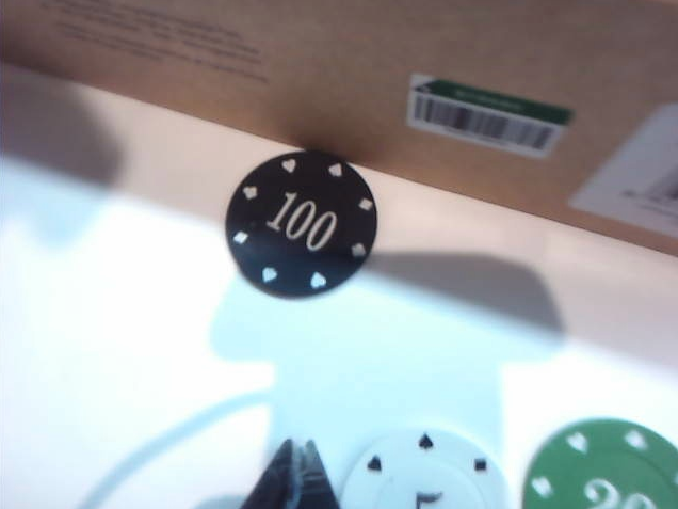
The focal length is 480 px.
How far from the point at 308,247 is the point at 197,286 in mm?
30

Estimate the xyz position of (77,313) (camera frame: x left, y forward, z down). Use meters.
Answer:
(0.066, 0.124, 0.015)

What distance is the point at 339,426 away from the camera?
0.112 m

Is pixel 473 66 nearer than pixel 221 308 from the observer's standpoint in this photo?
Yes

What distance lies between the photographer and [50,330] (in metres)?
0.124

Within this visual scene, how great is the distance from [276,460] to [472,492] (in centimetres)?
4.7

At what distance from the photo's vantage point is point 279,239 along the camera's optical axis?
123 millimetres

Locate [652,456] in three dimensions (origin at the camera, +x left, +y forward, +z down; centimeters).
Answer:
(-6.9, 10.5, 4.4)

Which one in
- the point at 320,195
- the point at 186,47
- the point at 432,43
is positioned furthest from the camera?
the point at 320,195

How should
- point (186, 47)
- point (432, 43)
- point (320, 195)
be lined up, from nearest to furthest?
point (432, 43)
point (186, 47)
point (320, 195)

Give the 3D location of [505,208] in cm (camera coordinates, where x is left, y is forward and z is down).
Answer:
(-4.2, 12.1, -1.2)

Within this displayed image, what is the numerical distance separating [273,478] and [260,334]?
0.041m

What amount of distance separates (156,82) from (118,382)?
7.5 centimetres

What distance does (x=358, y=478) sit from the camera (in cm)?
10.9

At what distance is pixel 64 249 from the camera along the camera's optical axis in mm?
129

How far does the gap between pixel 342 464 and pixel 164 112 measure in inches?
4.07

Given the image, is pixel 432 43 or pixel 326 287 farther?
pixel 326 287

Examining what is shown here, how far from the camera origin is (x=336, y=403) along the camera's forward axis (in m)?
0.114

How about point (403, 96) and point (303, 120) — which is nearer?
point (403, 96)

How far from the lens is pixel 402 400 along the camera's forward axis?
11.3cm

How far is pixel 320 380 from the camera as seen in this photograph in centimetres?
11.5

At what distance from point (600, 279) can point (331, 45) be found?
0.082 meters

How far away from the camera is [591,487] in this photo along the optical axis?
0.105 m
